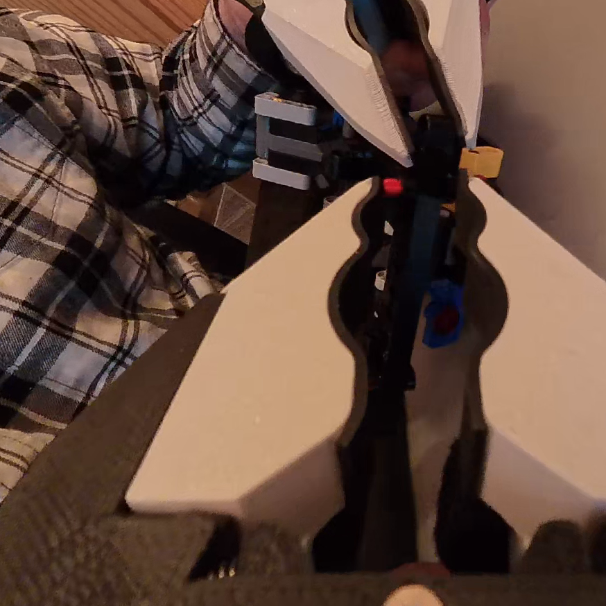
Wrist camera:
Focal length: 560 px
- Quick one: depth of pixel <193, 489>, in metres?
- 0.071 m.
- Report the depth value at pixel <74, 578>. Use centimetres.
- 6.6 cm.
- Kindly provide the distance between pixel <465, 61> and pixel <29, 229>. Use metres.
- 0.241 m.
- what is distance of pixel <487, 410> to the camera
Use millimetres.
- 72 mm.
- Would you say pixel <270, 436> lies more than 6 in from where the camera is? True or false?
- False.
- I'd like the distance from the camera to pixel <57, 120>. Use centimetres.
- 34.5 cm.
